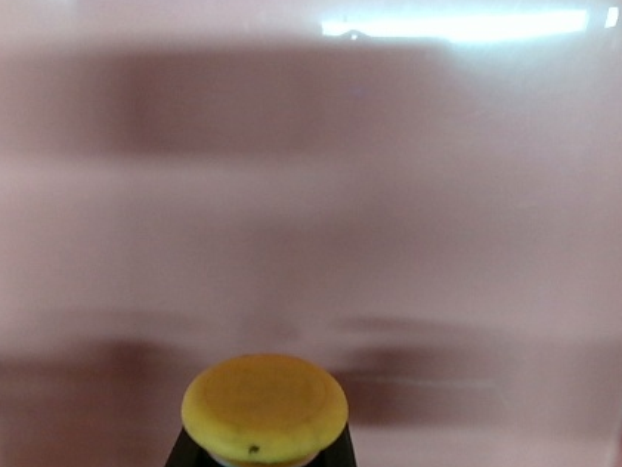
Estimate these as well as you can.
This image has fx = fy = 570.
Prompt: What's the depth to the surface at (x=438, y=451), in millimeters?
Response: 204

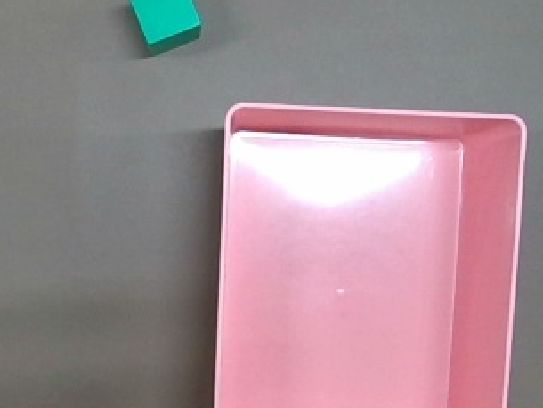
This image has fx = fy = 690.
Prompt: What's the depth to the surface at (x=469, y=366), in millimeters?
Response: 640

